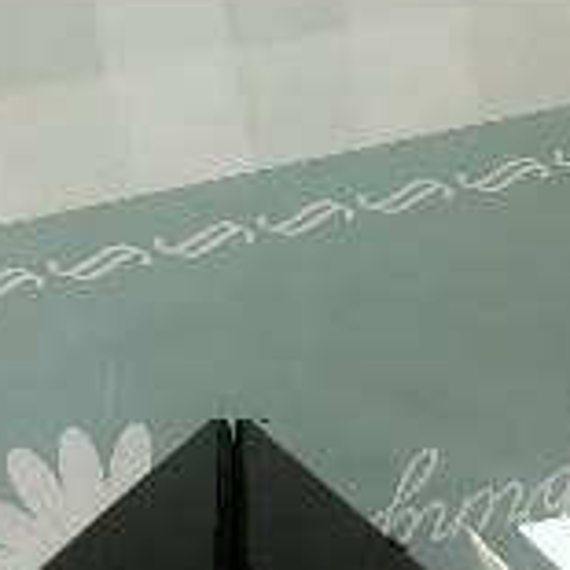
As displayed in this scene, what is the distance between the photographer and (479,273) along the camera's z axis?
12.31 inches

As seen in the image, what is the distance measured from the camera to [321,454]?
0.313 meters

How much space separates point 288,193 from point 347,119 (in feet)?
0.101

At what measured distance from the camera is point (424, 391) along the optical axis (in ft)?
1.038

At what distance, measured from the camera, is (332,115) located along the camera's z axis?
292 millimetres

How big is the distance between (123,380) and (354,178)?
0.103m

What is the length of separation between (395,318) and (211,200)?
0.250 ft

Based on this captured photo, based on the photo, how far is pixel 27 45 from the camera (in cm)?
27.0

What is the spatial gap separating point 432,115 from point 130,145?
10.0 cm

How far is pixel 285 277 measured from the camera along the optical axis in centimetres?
29.9

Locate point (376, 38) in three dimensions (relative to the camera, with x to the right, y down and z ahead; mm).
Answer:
(30, -80, 291)

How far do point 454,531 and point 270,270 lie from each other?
0.122m

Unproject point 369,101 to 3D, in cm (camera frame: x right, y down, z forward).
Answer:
(2.8, -6.0, 29.4)

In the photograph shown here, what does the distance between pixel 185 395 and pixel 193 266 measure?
0.146 feet

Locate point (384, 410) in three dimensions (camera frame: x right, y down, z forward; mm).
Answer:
(35, 44, 315)

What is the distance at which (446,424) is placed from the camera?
12.61 inches

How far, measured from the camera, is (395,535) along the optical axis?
1.064 feet

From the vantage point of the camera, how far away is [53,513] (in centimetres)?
29.8
